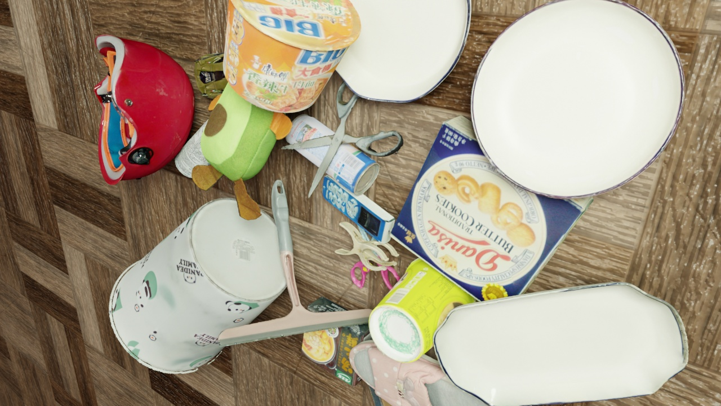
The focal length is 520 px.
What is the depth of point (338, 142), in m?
0.675
